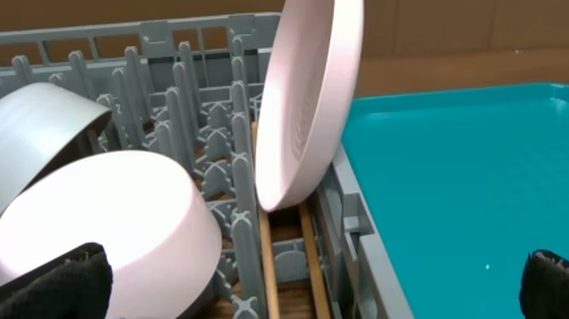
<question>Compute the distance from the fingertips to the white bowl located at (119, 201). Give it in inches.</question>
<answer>Approximately 6.5 inches.</answer>
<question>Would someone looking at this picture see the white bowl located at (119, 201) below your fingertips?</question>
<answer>No.</answer>
